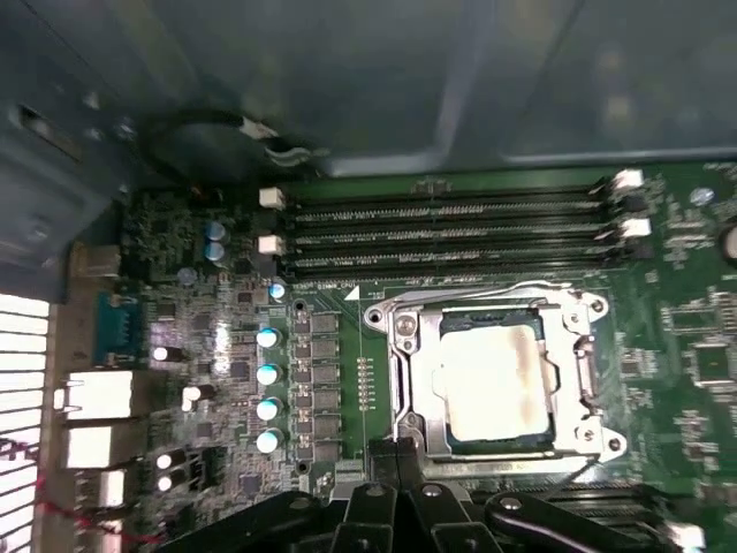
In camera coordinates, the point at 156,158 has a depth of 16.7 centimeters.
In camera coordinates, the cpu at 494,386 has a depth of 18.0 centimeters.
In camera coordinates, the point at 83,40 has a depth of 11.8 centimeters.
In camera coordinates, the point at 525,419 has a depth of 17.7 centimeters.
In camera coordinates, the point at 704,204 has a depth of 19.9 centimeters.
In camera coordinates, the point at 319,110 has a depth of 15.8 centimeters.
